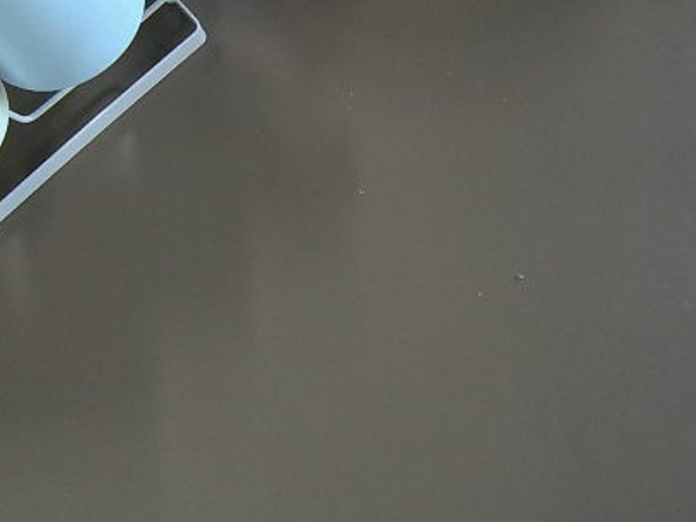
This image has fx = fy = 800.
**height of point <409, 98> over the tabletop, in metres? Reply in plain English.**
Its height is 0.000 m.

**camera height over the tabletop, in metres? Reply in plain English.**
The camera is at 0.397 m.

